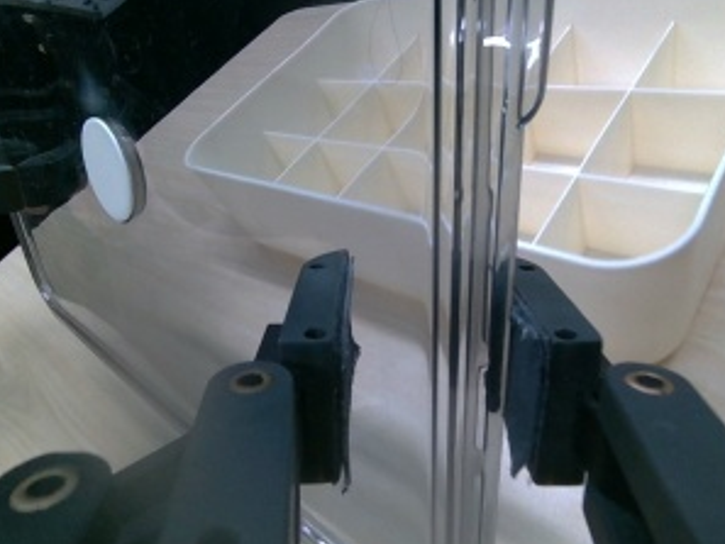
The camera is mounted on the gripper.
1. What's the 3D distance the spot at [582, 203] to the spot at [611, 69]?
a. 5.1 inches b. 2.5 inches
a.
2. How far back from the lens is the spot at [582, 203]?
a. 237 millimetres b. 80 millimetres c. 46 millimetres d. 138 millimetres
a.
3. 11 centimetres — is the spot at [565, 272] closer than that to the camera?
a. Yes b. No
b.
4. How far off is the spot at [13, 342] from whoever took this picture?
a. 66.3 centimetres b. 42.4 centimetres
b.
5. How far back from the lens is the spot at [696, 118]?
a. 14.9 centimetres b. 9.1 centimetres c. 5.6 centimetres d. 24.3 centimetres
d.
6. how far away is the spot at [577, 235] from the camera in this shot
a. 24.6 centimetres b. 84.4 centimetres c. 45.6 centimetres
a.
